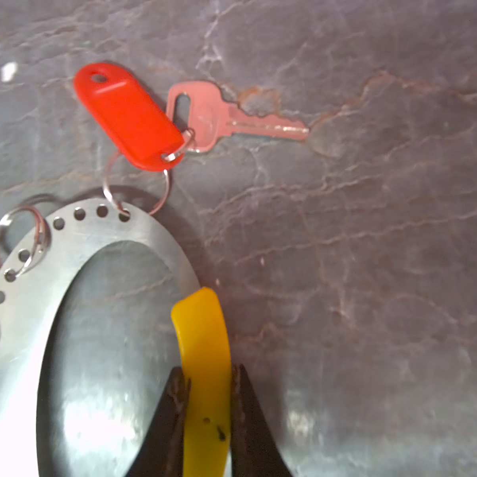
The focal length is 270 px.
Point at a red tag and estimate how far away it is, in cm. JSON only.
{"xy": [146, 136], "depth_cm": 9.6}
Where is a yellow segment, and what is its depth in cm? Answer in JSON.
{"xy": [196, 313], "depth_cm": 9.1}
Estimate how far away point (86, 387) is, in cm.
10.2
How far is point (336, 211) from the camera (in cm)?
9.9
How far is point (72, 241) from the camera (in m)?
0.100
